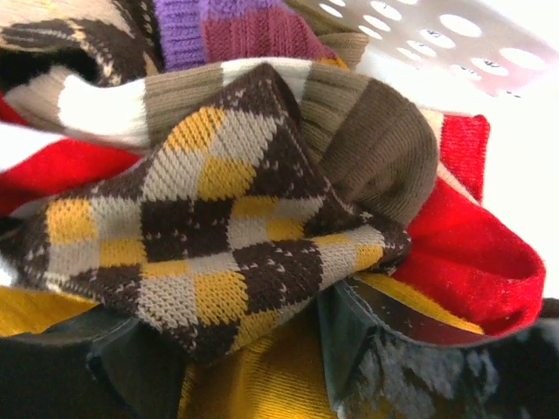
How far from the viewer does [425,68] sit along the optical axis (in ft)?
0.465

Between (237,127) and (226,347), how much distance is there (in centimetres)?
5.2

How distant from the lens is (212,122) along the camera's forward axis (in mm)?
88

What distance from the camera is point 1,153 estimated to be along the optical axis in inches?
3.44

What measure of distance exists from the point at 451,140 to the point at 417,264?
0.050 m

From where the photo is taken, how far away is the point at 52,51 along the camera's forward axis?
0.094 m

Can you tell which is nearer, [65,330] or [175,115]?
[65,330]

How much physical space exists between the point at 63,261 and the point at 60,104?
0.132 ft

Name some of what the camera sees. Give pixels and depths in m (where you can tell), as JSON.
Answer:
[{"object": "brown argyle sock", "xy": [214, 236], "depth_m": 0.097}, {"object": "mustard yellow sock", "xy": [258, 380]}]

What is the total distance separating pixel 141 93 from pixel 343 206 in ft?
0.194

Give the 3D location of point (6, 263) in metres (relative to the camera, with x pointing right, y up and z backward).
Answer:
(-0.067, -0.013, -0.088)

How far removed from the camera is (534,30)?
7.1cm

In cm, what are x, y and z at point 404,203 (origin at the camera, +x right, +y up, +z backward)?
(3.6, 0.2, -11.3)

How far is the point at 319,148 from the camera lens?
0.102m

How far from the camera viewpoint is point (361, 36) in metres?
0.126

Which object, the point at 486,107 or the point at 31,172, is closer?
the point at 31,172

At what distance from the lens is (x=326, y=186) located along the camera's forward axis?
0.098 m
